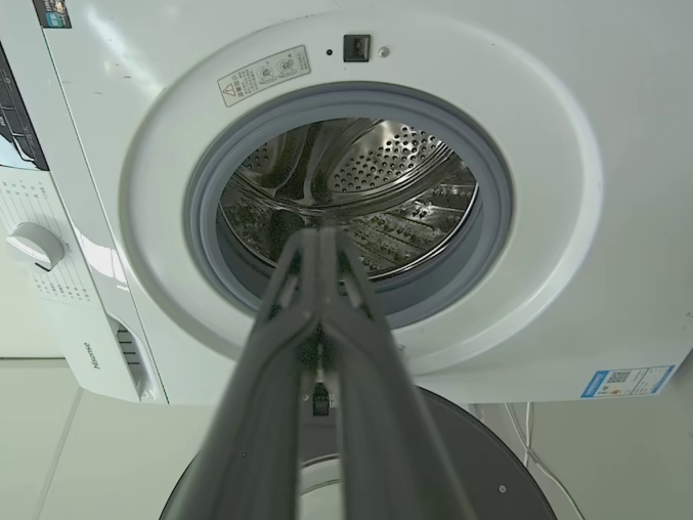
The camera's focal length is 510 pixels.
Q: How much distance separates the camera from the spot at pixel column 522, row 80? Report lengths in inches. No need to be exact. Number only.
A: 17
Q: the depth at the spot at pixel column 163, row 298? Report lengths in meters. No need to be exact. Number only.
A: 0.59
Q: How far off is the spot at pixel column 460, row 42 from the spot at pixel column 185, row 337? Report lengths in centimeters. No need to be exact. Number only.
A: 45
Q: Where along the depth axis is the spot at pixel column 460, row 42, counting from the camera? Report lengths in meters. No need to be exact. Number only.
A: 0.40
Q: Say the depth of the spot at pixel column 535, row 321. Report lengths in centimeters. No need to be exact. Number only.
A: 63
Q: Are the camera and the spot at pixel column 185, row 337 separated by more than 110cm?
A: No
